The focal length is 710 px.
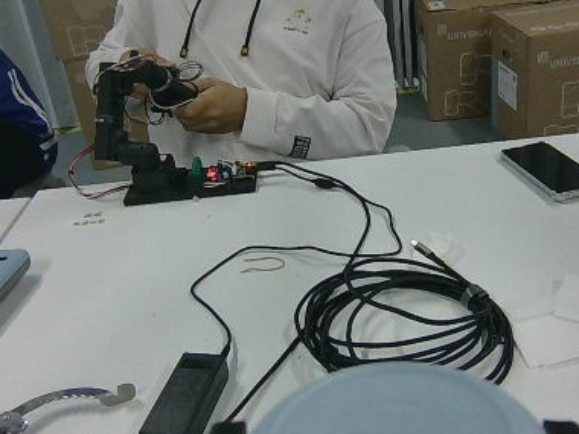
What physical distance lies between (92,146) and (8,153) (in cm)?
40.4

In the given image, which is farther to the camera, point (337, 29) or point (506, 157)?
point (337, 29)

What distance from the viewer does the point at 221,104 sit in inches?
48.35

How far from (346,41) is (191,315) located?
72.3 cm

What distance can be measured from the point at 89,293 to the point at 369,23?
0.769 m

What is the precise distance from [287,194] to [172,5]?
0.524m

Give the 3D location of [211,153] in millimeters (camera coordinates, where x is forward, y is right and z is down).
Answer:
(1281, -140, -115)

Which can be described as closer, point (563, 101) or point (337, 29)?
point (337, 29)

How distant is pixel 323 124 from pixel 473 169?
333 mm

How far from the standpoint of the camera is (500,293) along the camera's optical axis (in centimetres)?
77.4

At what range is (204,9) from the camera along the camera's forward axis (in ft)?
4.375

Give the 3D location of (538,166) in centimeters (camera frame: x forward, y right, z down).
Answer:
(99.5, 35.8, -7.2)

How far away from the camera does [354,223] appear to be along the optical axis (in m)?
0.951

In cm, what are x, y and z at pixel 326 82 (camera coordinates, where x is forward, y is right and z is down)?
(134.0, 7.1, -25.5)

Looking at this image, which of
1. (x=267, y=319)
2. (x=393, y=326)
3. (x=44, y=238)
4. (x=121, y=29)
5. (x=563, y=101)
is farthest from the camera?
(x=563, y=101)

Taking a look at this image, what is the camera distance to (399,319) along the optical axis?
2.477 feet

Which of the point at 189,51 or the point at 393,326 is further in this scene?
the point at 189,51

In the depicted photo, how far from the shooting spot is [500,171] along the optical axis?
3.343 ft

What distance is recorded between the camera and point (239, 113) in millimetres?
1248

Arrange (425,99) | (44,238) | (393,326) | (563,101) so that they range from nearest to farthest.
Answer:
(393,326)
(44,238)
(563,101)
(425,99)

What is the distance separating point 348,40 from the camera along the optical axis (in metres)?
1.344

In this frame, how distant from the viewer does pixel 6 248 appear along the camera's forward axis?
1015 mm

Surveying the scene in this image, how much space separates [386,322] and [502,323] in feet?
0.396
